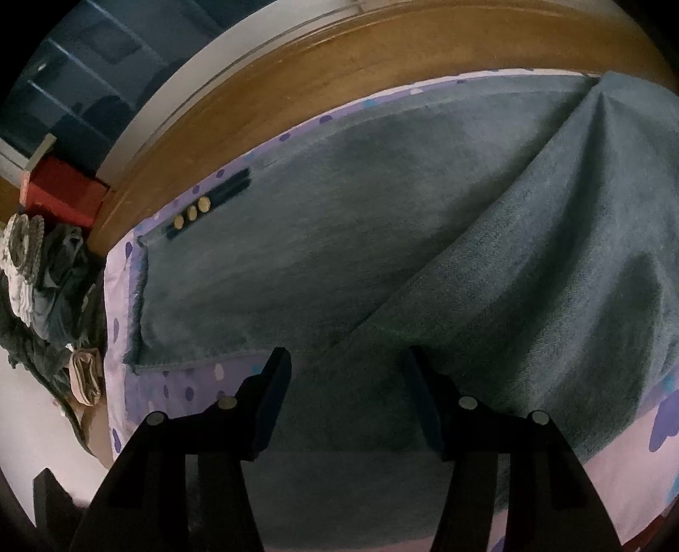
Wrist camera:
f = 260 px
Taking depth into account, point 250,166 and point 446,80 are 18 centimetres apart.
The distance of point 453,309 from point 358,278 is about 5 centimetres.
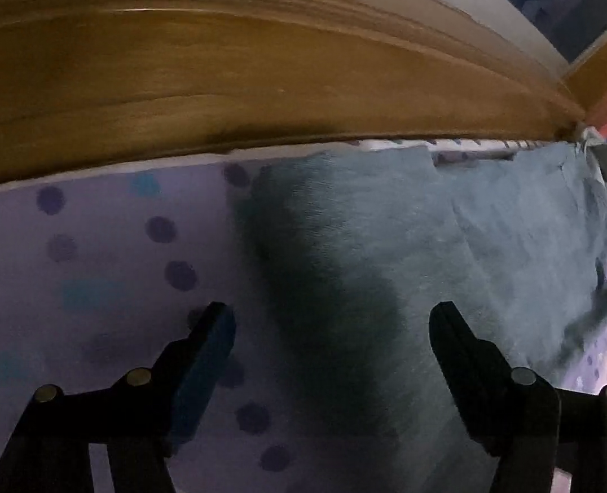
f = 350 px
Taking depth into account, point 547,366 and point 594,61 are 75 centimetres apart.
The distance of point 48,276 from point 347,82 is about 16 centimetres.
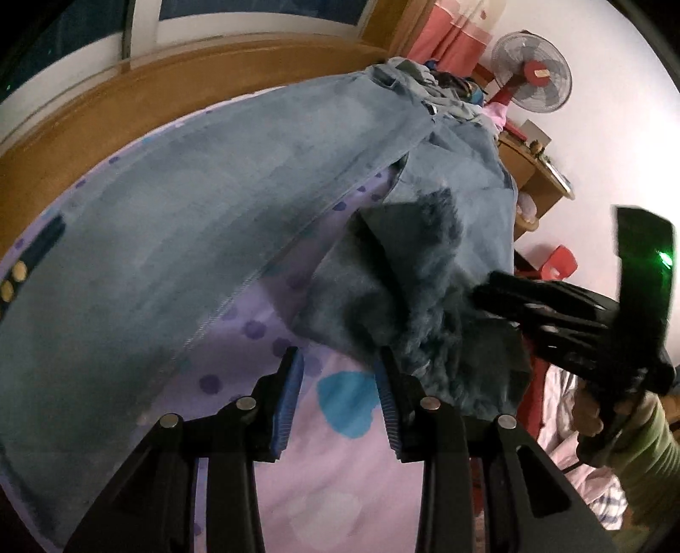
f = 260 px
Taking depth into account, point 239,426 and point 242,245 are 12 centimetres apart.
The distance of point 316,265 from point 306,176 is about 9 centimetres.
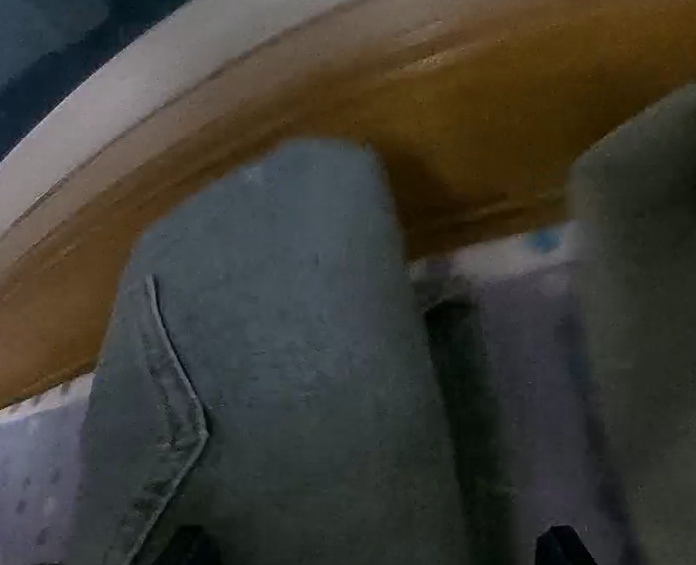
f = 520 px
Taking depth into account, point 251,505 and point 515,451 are 10 centimetres apart.
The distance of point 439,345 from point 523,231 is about 7 centimetres.
